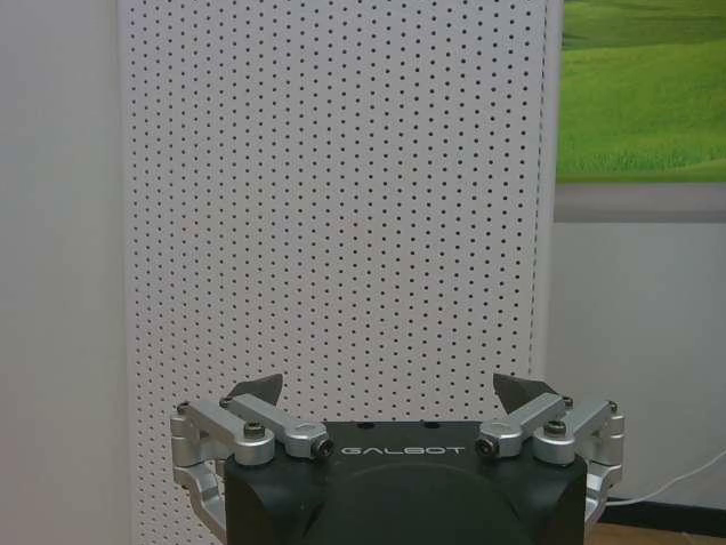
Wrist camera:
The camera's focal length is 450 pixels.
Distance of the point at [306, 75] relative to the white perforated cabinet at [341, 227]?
185 millimeters.
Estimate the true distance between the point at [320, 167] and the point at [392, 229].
114 millimeters.
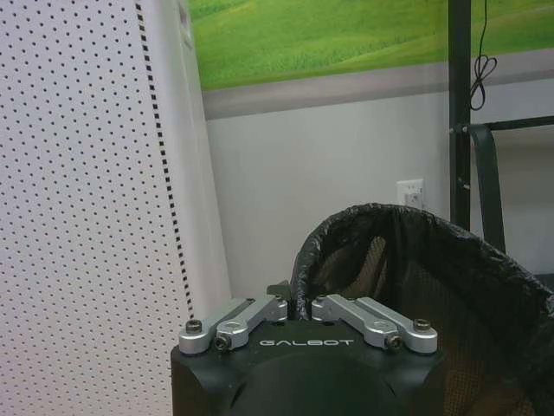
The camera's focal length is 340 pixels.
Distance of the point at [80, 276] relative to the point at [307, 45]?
846 millimeters.
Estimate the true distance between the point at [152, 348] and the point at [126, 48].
487 millimeters.
